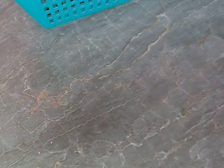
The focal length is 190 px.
How far does pixel [90, 55] lie from the point of view of this shot?
It's roughly 9.9 inches from the lens.

At what distance from the camera does pixel [128, 9] appear?
I'd estimate 10.9 inches.

Find the depth of pixel [57, 123].
Pixel [57, 123] sits about 8.5 inches away.

Roughly how far is pixel [128, 9] from pixel [90, 55] in the actual scene?
Around 3.1 inches, point to point.

What depth does the camera see pixel [137, 69] at?
Roughly 9.7 inches.

What's the camera's distance to pixel [199, 104]?
Approximately 9.1 inches.

